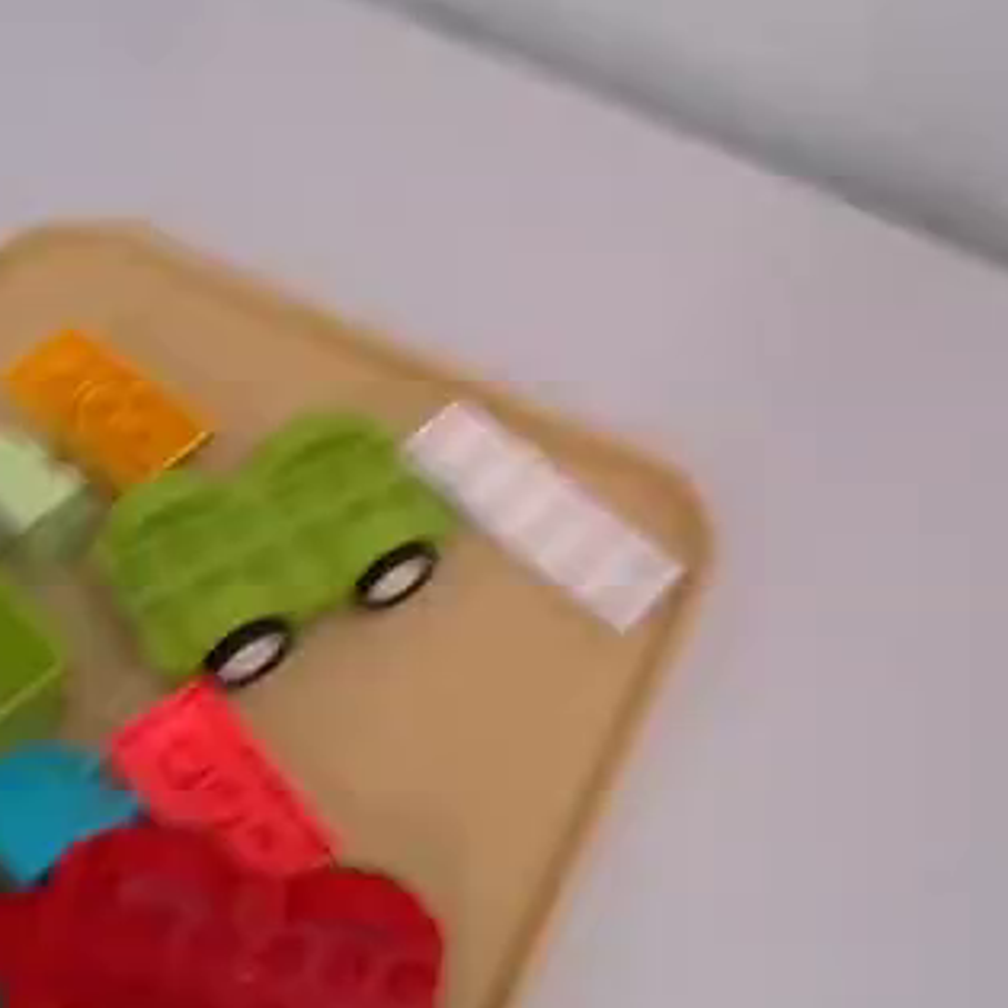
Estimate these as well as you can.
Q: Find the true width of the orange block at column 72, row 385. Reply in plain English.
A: For the orange block at column 72, row 385, the width is 3.2 centimetres.
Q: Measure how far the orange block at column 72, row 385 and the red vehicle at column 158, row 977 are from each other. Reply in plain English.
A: In the real scene, the orange block at column 72, row 385 and the red vehicle at column 158, row 977 are separated by 18.7 centimetres, point to point.
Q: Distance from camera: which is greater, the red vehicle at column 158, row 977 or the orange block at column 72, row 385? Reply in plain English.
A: Of the two, the red vehicle at column 158, row 977 and the orange block at column 72, row 385, the farther is the orange block.
